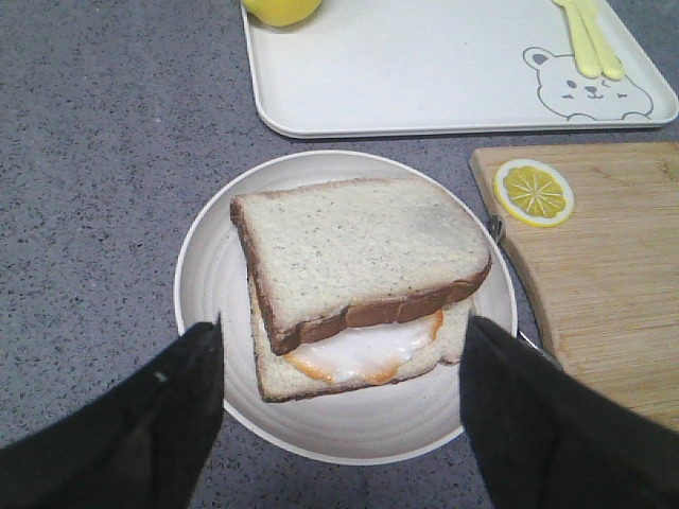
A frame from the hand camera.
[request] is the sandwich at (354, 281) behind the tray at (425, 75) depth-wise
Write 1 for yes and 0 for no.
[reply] 0
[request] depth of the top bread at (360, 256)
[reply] 11.6 inches
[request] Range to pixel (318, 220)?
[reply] 12.1 inches
